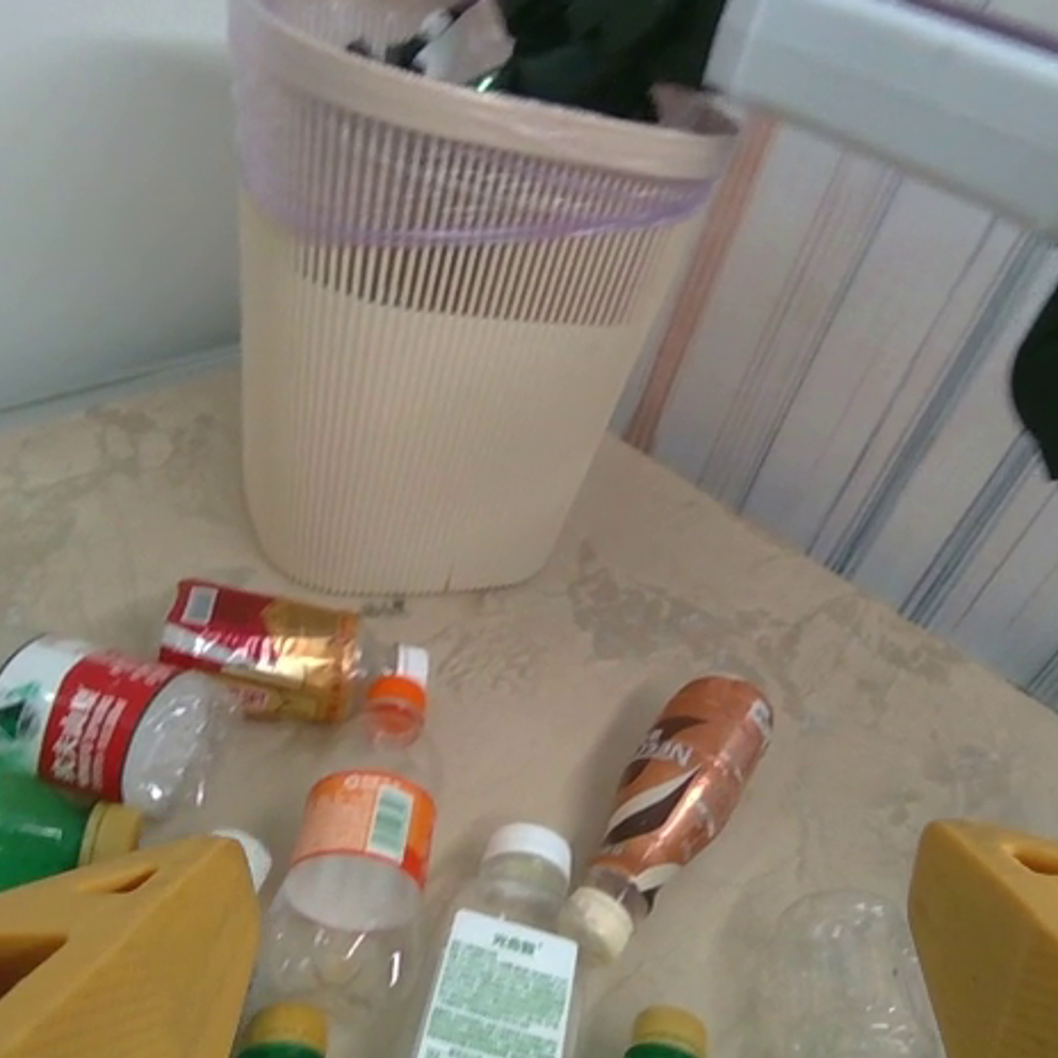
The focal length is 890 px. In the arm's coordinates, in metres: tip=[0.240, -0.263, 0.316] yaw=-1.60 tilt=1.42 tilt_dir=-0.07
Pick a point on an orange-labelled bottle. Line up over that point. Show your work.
Orange-labelled bottle: at (361, 833)
Going straight down, the gripper lands: below the image
Gap right in the image ≈ -0.025 m
Gap up in the image ≈ 0.167 m
Image right, in the arm's axes = (cos(yaw), sin(yaw)) = (cos(-1.60), sin(-1.60)) = (-0.029, -1.000)
Image up, in the arm's axes = (-sin(yaw), cos(yaw)) = (1.000, -0.029)
Move = gap right * image right + gap up * image up = -0.025 * (-0.029, -1.000) + 0.167 * (1.000, -0.029) = (0.168, 0.020) m
Target = tip + move = (0.240, -0.263) + (0.168, 0.020) = (0.408, -0.243) m
Distance to move = sqrt(0.168^2 + 0.020^2) = 0.169 m
Lined up to begin with (within 0.02 m)? 0.169 >= 0.02, so no
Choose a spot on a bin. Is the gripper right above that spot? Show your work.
Bin: at (418, 388)
Going straight down, the gripper lands: below the image
Gap right in the image ≈ -0.048 m
Gap up in the image ≈ 0.356 m
Image right, in the arm's axes = (cos(yaw), sin(yaw)) = (cos(-1.60), sin(-1.60)) = (-0.029, -1.000)
Image up, in the arm's axes = (-sin(yaw), cos(yaw)) = (1.000, -0.029)
Move = gap right * image right + gap up * image up = -0.048 * (-0.029, -1.000) + 0.356 * (1.000, -0.029) = (0.357, 0.038) m
Target = tip + move = (0.240, -0.263) + (0.357, 0.038) = (0.597, -0.225) m
Distance to move = sqrt(0.357^2 + 0.038^2) = 0.359 m
Lined up (within 0.02 m)? 0.359 >= 0.02, so no
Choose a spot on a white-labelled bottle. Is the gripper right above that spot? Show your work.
White-labelled bottle: at (498, 970)
Going straight down, the gripper lands: below the image
Gap right in the image ≈ 0.039 m
Gap up in the image ≈ 0.130 m
Image right, in the arm's axes = (cos(yaw), sin(yaw)) = (cos(-1.60), sin(-1.60)) = (-0.029, -1.000)
Image up, in the arm's axes = (-sin(yaw), cos(yaw)) = (1.000, -0.029)
Move = gap right * image right + gap up * image up = 0.039 * (-0.029, -1.000) + 0.130 * (1.000, -0.029) = (0.129, -0.043) m
Target = tip + move = (0.240, -0.263) + (0.129, -0.043) = (0.369, -0.306) m
Distance to move = sqrt(0.129^2 + (-0.043)^2) = 0.136 m
Lined up (within 0.02 m)? 0.136 >= 0.02, so no
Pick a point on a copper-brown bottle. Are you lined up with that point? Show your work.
Copper-brown bottle: at (680, 776)
Going straight down, the gripper lands: below the image
Gap right in the image ≈ 0.119 m
Gap up in the image ≈ 0.235 m
Image right, in the arm's axes = (cos(yaw), sin(yaw)) = (cos(-1.60), sin(-1.60)) = (-0.029, -1.000)
Image up, in the arm's axes = (-sin(yaw), cos(yaw)) = (1.000, -0.029)
Move = gap right * image right + gap up * image up = 0.119 * (-0.029, -1.000) + 0.235 * (1.000, -0.029) = (0.232, -0.126) m
Target = tip + move = (0.240, -0.263) + (0.232, -0.126) = (0.472, -0.389) m
Distance to move = sqrt(0.232^2 + (-0.126)^2) = 0.264 m
Lined up (within 0.02 m)? 0.264 >= 0.02, so no
